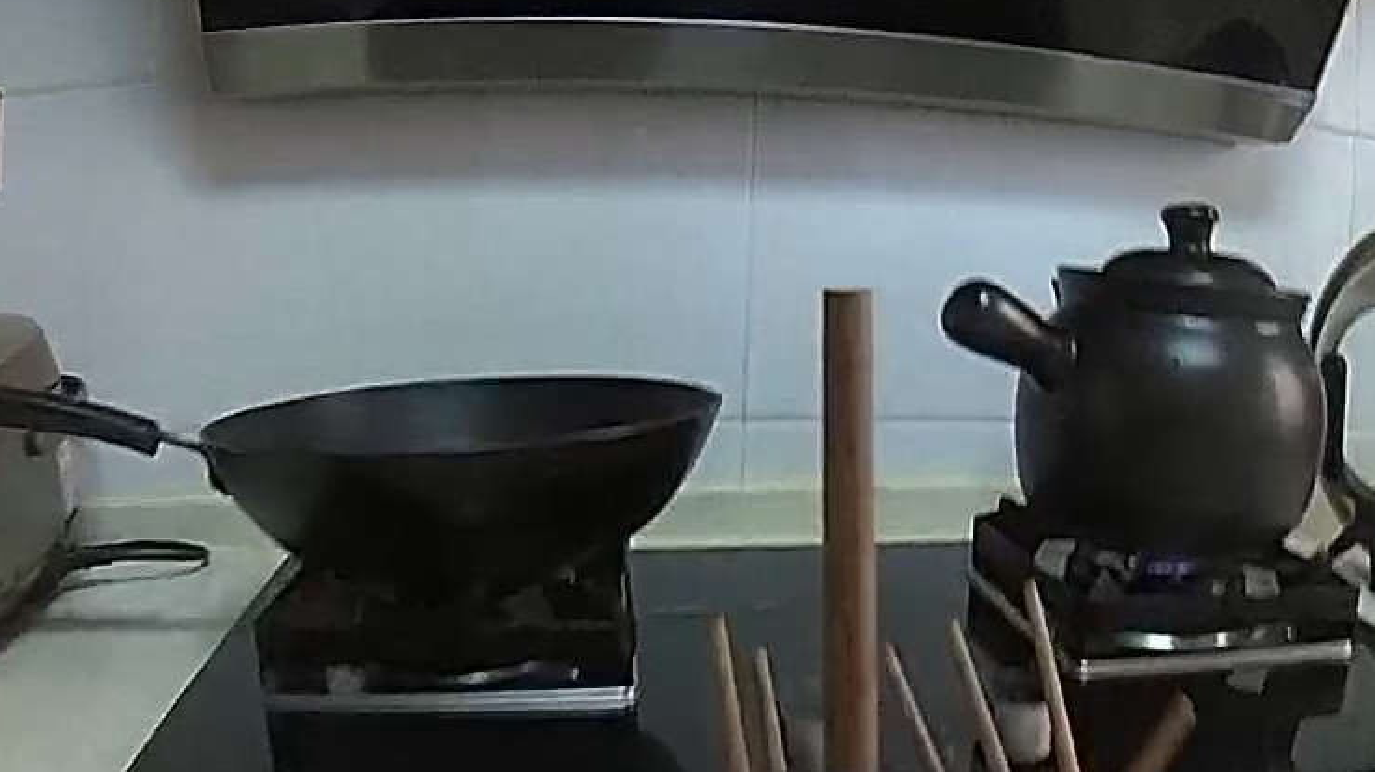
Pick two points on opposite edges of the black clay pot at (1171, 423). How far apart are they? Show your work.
Actual span ≈ 19.3 cm
Edge pixels: (1105, 264), (1211, 556)
Apparent span = sqrt((1211 - 1105)^2 + (556 - 264)^2) = 311 px
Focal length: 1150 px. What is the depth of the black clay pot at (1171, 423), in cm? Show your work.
Distance from the camera = focal length * actual span / apparent span = 1150 * 19.3 / 311 = 71.4 cm
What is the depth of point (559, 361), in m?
0.920
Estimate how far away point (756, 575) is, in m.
0.847
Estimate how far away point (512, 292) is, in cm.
89.6
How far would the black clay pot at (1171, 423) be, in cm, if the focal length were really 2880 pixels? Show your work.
Distance from the camera = focal length * actual span / apparent span = 2880 * 19.3 / 311 = 178.7 cm
